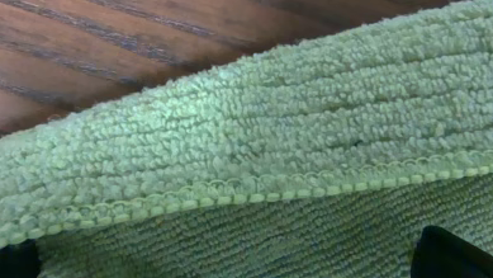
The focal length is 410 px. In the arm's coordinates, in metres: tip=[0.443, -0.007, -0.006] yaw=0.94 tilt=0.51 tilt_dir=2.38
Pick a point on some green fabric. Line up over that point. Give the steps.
Green fabric: at (165, 229)
Spot straight below the gripper: (216, 241)
Gap right in the picture ≈ -0.013 m
Gap up in the picture ≈ 0.003 m
Picture right, in the arm's axes = (cos(yaw), sin(yaw)) = (cos(0.94), sin(0.94)) = (0.590, 0.808)
Picture up, in the arm's axes = (-sin(yaw), cos(yaw)) = (-0.808, 0.590)
Move = gap right × picture right + gap up × picture up = -0.013 × (0.590, 0.808) + 0.003 × (-0.808, 0.590) = (-0.010, -0.009) m
Target = tip + move = (0.443, -0.007) + (-0.010, -0.009) = (0.433, -0.016) m
Length of the move = √((-0.010)² + (-0.009)²) = 0.013 m
Lined up before moving (within 0.02 m)? 0.013 < 0.02, so yes
